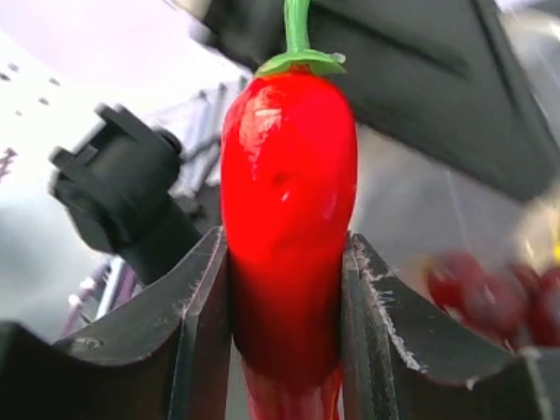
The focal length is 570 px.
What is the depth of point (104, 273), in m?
0.540
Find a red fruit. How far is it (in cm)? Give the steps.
Pixel: (455, 270)
Edge pixels: (430, 264), (465, 287)
Apparent size = √((465 - 430)² + (287 - 264)²) = 42 px
Real size ≈ 1.4 cm
Distance = focal length · real size / apparent size = 570 · 1.4 / 42 = 19.0 cm
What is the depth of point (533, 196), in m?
0.137
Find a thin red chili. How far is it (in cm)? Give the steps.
Pixel: (289, 130)
Edge pixels: (229, 255), (341, 255)
Apparent size = 341 - 229 = 112 px
Real size ≈ 2.4 cm
Distance = focal length · real size / apparent size = 570 · 2.4 / 112 = 12.2 cm
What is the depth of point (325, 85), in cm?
12.0
